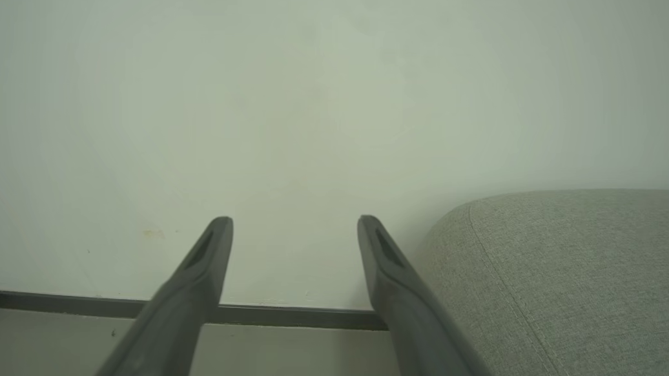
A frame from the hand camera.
### depth of point (377, 165)
Report lengths in m. Leave out the unit.
0.403

### Please tell me the depth of point (263, 329) as seen from the camera. Report lengths in m. Leave out the unit.
0.541

### Estimate the camera's range to point (252, 19). Report lengths in m. Leave out the unit.
0.325

### Point (138, 302) nearer to the lens than point (352, 211)?
No.

### I need to know: is point (140, 70) over 0.6m from the camera?
No.

### i need the depth for point (58, 182)
Report lengths in m. Leave out the unit.
0.416

### What is the distance between point (377, 165) and point (138, 302), measured point to point, in m? Leave out the unit.
0.483

